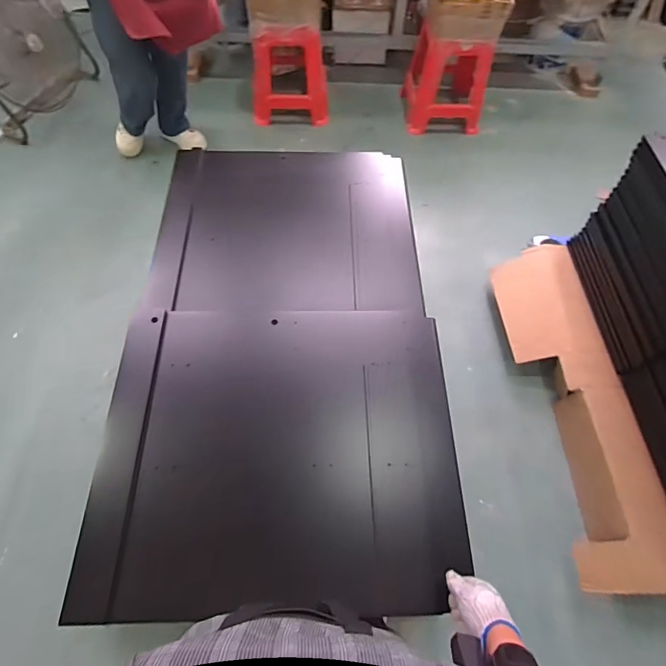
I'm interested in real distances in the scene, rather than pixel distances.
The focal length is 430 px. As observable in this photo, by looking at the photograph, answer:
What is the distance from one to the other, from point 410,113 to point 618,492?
2.001 metres

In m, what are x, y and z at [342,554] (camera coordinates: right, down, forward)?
(0.017, 0.386, 0.756)

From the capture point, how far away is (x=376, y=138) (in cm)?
222.1

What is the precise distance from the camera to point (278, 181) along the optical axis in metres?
1.297

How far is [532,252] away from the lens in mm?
1793

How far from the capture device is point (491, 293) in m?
1.764

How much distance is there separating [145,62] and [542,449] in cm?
214.1

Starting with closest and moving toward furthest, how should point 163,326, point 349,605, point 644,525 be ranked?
1. point 349,605
2. point 163,326
3. point 644,525

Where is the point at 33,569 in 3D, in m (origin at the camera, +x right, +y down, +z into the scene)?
(-1.030, 0.814, 1.487)

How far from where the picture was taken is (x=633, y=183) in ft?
4.653

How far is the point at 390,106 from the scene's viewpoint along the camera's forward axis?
2496 millimetres

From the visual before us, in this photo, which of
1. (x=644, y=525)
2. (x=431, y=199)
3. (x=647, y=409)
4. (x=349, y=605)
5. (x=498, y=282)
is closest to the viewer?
(x=349, y=605)

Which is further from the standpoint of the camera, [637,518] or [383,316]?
[637,518]

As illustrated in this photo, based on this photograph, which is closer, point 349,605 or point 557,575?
point 349,605

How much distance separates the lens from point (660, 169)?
51.02 inches

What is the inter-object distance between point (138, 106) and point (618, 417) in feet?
7.573

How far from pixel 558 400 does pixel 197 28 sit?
1948 mm

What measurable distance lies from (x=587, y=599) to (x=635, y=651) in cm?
17.9

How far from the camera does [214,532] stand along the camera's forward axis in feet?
2.573

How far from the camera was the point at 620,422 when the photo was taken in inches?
56.71

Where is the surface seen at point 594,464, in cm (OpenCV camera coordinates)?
(85.1, 42.6, 140.5)

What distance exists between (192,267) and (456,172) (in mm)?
1555

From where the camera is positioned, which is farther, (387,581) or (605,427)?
(605,427)
